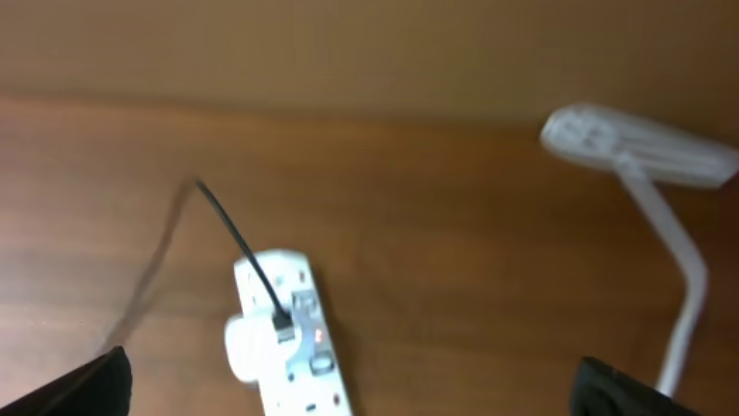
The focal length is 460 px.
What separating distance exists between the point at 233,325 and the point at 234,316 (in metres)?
0.059

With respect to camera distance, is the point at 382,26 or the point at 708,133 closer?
the point at 382,26

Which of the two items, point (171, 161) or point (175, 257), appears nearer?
point (175, 257)

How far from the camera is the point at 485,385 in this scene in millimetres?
401

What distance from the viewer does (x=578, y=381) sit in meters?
0.094

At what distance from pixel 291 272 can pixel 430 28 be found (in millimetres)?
250

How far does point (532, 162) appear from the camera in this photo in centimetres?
51.5

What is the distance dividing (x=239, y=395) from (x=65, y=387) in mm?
335

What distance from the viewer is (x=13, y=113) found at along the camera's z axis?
482mm

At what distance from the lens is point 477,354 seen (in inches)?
16.22

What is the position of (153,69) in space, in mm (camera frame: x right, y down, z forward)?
(-221, -141, 456)

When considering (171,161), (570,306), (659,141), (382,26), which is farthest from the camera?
(659,141)

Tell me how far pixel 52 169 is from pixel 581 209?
55.3 centimetres

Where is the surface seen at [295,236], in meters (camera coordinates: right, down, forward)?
(-0.073, 0.028, 0.448)

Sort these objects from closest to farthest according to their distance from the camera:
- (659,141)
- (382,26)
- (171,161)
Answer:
(382,26), (171,161), (659,141)

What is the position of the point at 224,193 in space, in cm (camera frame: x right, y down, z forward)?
(-14.8, -1.4, 46.2)

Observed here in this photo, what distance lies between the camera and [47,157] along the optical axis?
1.513ft

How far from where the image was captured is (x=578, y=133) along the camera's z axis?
1.662 feet

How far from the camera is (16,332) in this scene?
0.381 meters

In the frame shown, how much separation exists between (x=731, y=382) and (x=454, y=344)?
0.254m

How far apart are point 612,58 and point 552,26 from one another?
79mm

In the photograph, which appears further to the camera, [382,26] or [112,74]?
[112,74]

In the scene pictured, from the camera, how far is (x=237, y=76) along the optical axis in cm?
46.6
